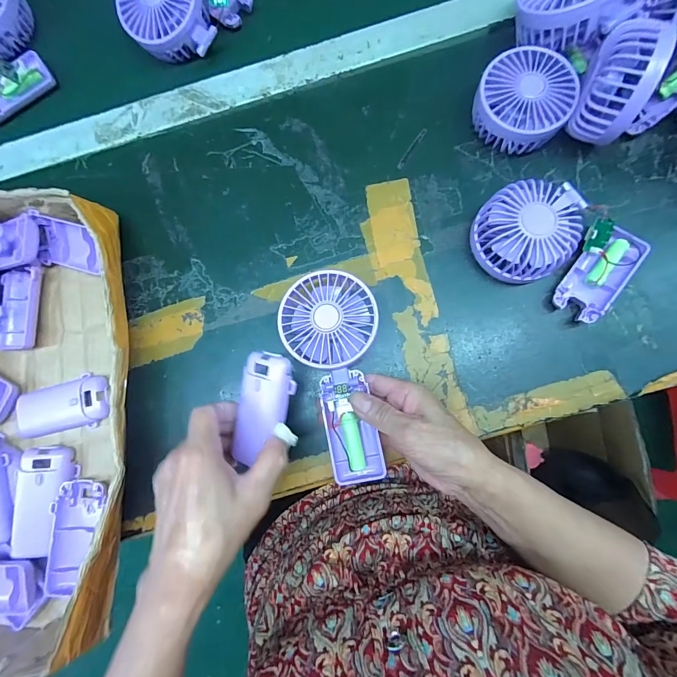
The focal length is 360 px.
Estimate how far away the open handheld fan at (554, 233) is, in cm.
32.4
